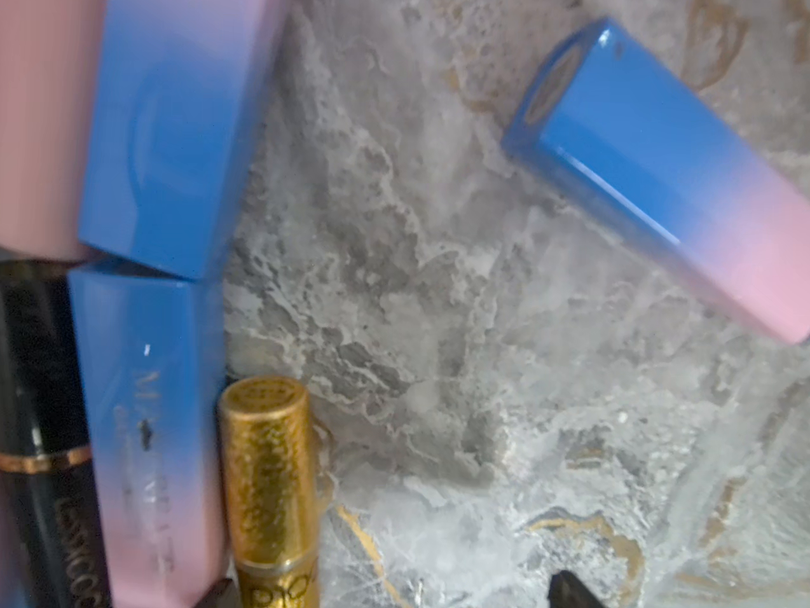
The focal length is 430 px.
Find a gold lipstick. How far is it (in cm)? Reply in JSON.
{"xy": [273, 521], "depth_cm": 8.3}
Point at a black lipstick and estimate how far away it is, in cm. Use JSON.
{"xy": [48, 488], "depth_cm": 7.7}
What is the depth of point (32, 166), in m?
0.063
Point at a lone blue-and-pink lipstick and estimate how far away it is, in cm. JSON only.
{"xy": [681, 177], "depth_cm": 7.1}
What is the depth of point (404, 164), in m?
0.083
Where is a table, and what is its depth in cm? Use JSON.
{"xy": [524, 423], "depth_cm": 10.6}
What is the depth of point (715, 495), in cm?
12.1
